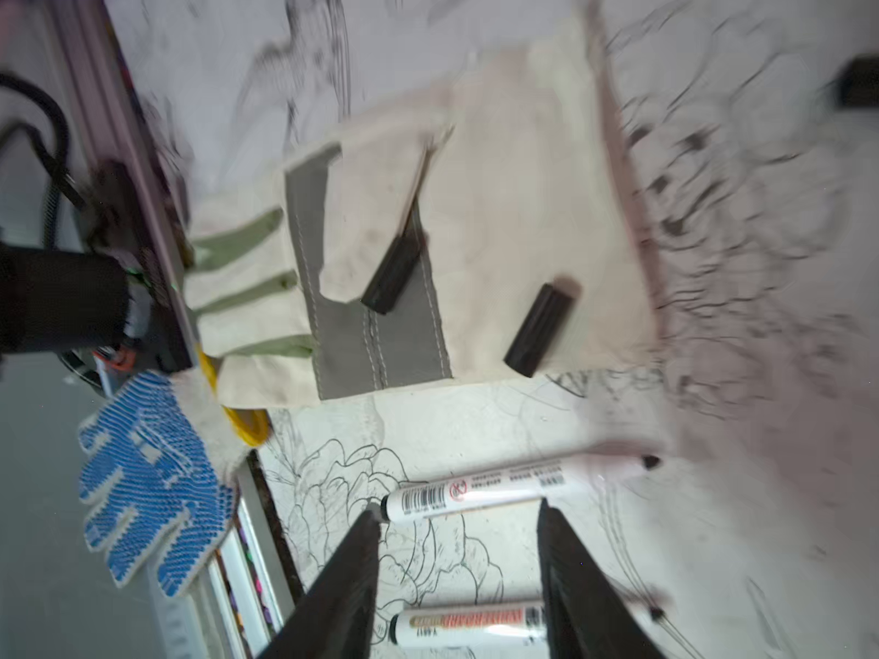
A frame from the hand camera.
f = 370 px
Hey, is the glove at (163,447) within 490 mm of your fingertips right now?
Yes.
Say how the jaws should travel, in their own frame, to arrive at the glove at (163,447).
Left by 196 mm, down by 98 mm and forward by 129 mm.
